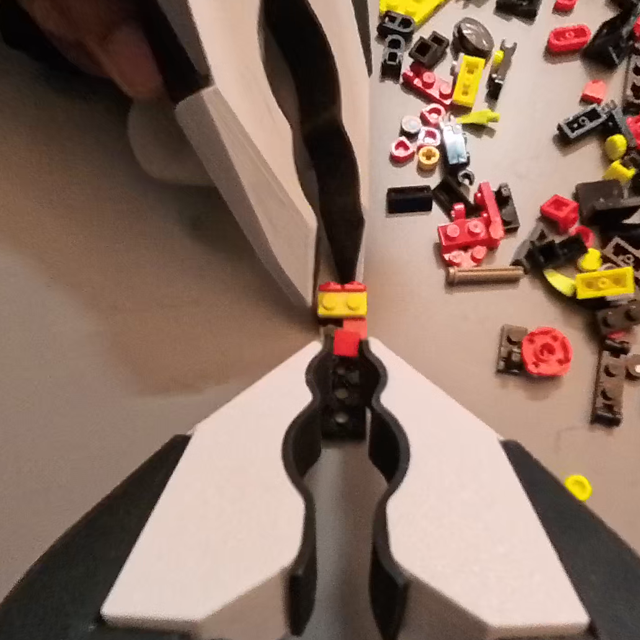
How far is it from pixel <582, 266> over to pixel <266, 506> (centimeters)? Answer: ~14.5 centimeters
Tell which is farther away: pixel <624, 556> or the assembly at <341, 302>. Answer: The assembly at <341, 302>
Camera distance of pixel <138, 600> (centimeters)? Answer: ~6.3 centimeters
I'd like to know the distance between the assembly at <341, 302> and pixel <372, 359>. In centimeters, please. Answer: ~4.9 centimeters
How far does the camera sit from pixel <266, 506> (centimeters)? Answer: ~7.7 centimeters
